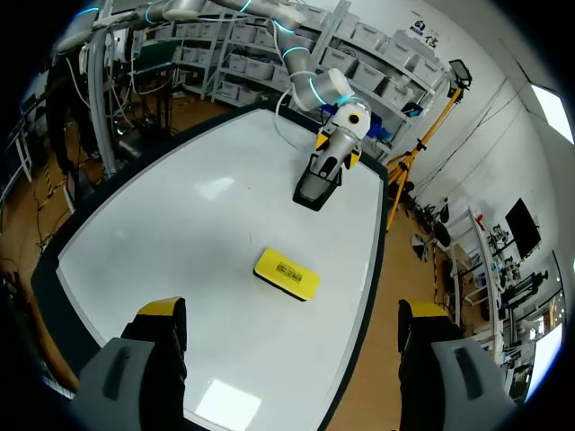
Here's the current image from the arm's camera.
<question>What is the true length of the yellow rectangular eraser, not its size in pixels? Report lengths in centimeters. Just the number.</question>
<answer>10.7</answer>
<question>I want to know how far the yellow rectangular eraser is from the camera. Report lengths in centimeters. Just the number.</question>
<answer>30.5</answer>
